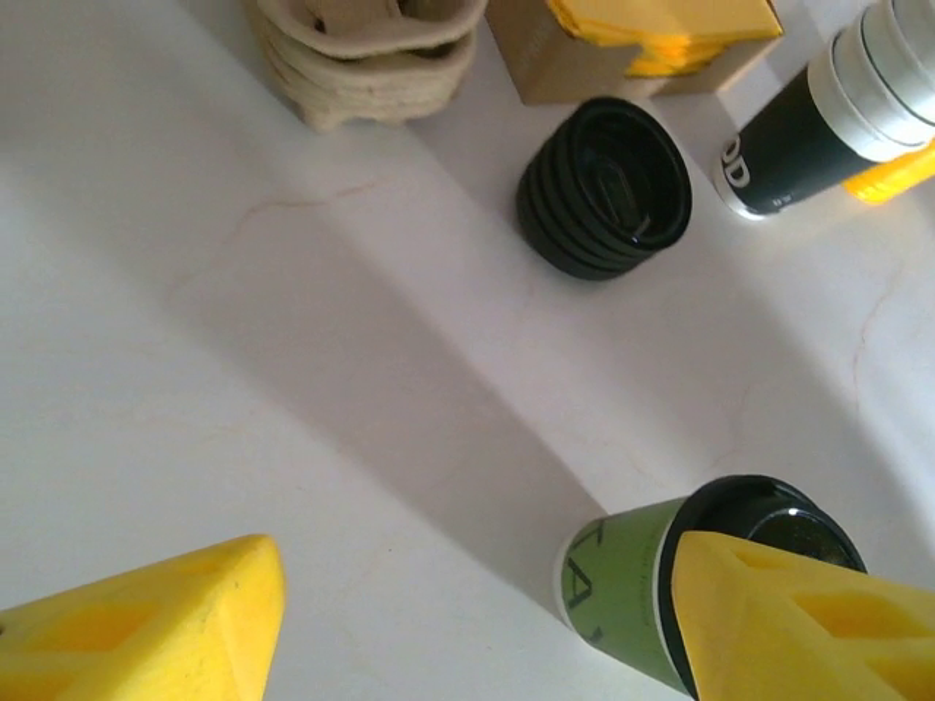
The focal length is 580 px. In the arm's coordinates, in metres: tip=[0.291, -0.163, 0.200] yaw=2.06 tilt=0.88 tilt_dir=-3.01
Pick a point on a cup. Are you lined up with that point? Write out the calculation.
Cup: at (615, 562)
Going straight down, the gripper lands at: (318, 565)
Offset right in the picture ≈ 0.108 m
Offset up in the picture ≈ 0.000 m
Picture right, in the arm's axes = (cos(yaw), sin(yaw)) = (cos(2.06), sin(2.06)) = (-0.470, 0.883)
Picture up, in the arm's axes = (-sin(yaw), cos(yaw)) = (-0.883, -0.470)
Move = offset right × picture right + offset up × picture up = 0.108 × (-0.470, 0.883) + 0.000 × (-0.883, -0.470) = (-0.051, 0.095) m
New position = tip + move = (0.291, -0.163) + (-0.051, 0.095) = (0.240, -0.068) m
Distance to move = √((-0.051)² + 0.095²) = 0.108 m
Lined up (within 0.02 m)? 0.108 ≥ 0.02, so no
